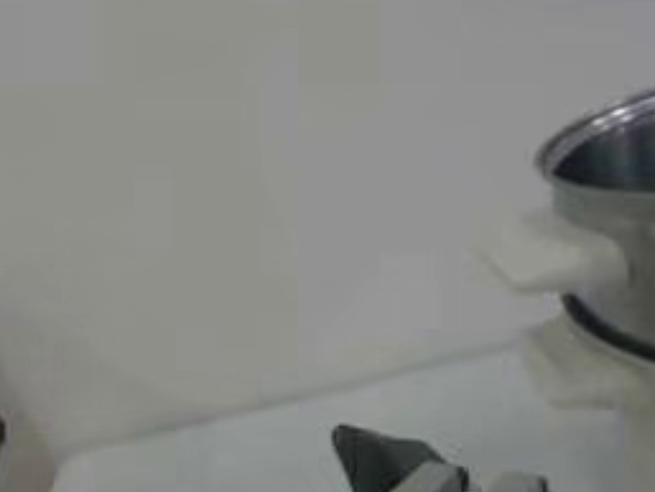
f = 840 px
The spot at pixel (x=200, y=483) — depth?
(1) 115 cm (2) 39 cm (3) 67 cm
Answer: 3
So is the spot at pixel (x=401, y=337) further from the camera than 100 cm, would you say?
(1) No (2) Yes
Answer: 1
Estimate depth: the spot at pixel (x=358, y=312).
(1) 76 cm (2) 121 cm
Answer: 1
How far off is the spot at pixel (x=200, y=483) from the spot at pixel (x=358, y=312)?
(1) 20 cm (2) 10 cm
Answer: 1
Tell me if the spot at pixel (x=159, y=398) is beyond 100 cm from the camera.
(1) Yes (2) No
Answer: 2
